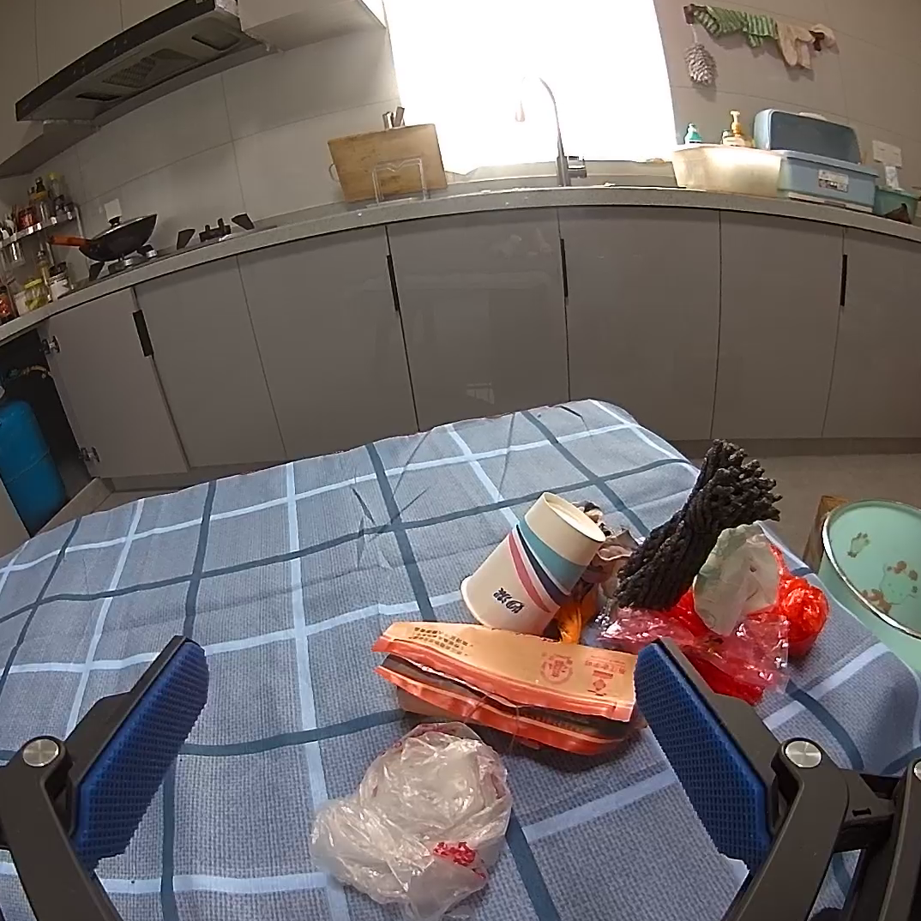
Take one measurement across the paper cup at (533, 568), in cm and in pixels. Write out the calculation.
Actual span ~ 5.6 cm
Endpoints: (503, 541), (566, 599)
Span in the image = sqrt((566 - 503)**2 + (599 - 541)**2) = 86 px
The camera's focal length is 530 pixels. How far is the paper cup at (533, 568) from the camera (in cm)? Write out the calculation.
Depth = focal length * actual span / span in the image = 530 * 5.6 / 86 = 34.5 cm
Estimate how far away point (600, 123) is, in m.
1.369
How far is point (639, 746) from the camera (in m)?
0.275
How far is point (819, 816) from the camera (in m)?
0.047
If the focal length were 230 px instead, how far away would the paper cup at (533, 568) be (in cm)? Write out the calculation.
Depth = focal length * actual span / span in the image = 230 * 5.6 / 86 = 15.0 cm
